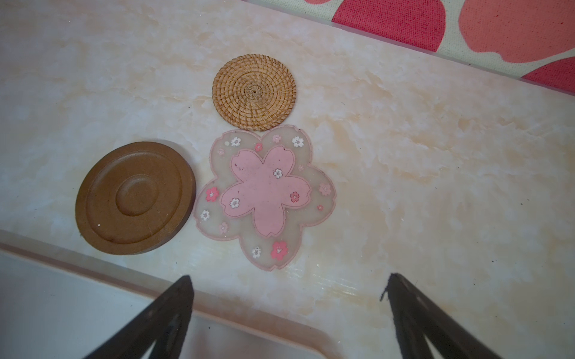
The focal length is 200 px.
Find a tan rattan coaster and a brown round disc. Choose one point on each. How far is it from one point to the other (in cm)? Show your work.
Tan rattan coaster: pixel (254, 84), depth ≈ 26.6 cm
Brown round disc: pixel (136, 193), depth ≈ 21.0 cm
Gap in the image plane ≈ 17.3 cm
Depth gap = 26.6 − 21.0 = 5.6 cm
Total distance = √(gap in the image plane² + depth gap²) = √(17.3² + 5.6²) = 18.2 cm
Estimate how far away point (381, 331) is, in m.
0.192
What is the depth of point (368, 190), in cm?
23.7
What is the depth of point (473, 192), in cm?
24.8
